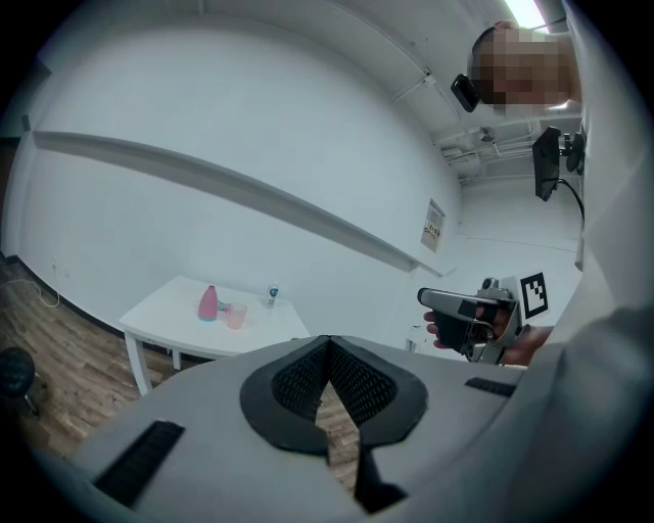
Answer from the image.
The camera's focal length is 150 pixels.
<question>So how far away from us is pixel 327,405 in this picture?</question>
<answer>1.055 metres.</answer>
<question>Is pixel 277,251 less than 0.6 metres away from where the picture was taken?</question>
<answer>no</answer>
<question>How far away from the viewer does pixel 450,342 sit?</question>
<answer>The depth is 0.194 metres.</answer>
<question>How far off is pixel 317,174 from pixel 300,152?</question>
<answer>It's about 0.184 metres.</answer>
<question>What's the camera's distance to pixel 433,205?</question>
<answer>Its depth is about 1.627 metres.</answer>
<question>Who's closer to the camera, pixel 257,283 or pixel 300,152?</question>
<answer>That's pixel 300,152.</answer>
